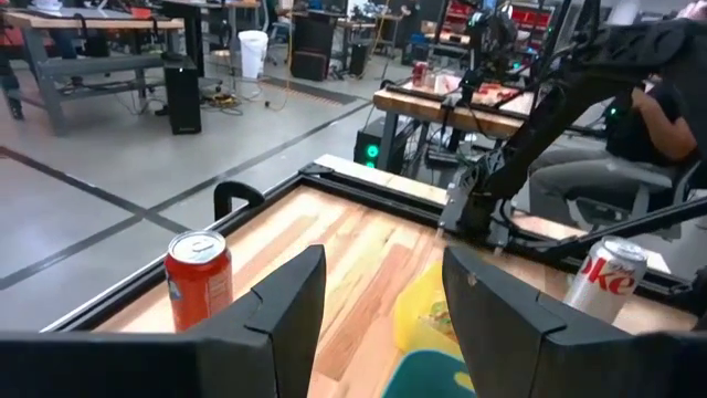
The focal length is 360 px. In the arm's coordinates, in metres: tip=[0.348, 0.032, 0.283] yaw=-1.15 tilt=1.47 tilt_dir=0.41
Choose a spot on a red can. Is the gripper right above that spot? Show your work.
Red can: at (199, 275)
Spot straight below the gripper: below the picture
Gap right in the picture: about -0.147 m
Gap up in the picture: about 0.201 m
Picture right, in the arm's axes = (cos(yaw), sin(yaw)) = (cos(-1.15), sin(-1.15)) = (0.408, -0.913)
Picture up, in the arm's axes = (-sin(yaw), cos(yaw)) = (0.913, 0.408)
Move = gap right * picture right + gap up * picture up = -0.147 * (0.408, -0.913) + 0.201 * (0.913, 0.408) = (0.124, 0.216) m
Goal = tip + move = (0.348, 0.032) + (0.124, 0.216) = (0.472, 0.248) m
Distance to move = sqrt(0.124^2 + 0.216^2) = 0.249 m
Lined up (within 0.02 m)? 0.249 >= 0.02, so no
